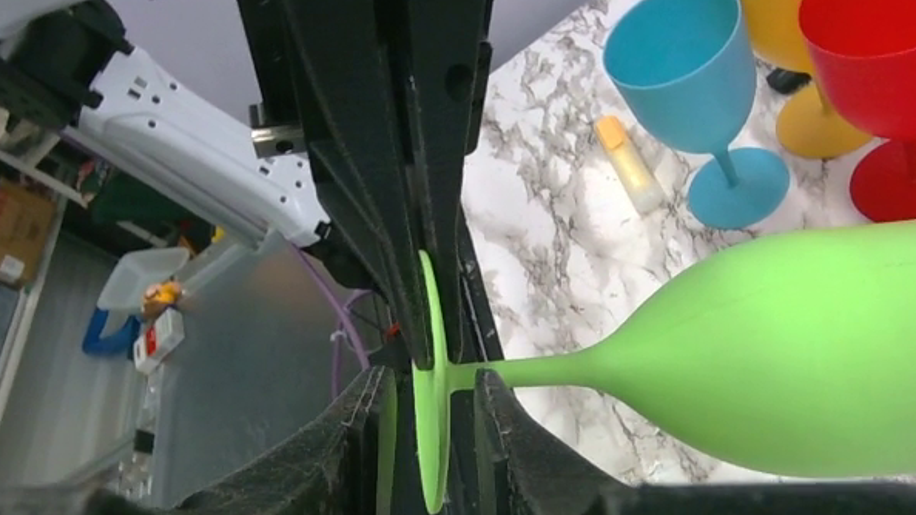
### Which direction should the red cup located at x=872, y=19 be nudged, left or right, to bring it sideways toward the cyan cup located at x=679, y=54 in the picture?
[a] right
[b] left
[b]

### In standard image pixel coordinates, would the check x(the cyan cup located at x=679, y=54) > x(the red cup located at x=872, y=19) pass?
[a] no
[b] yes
[a]

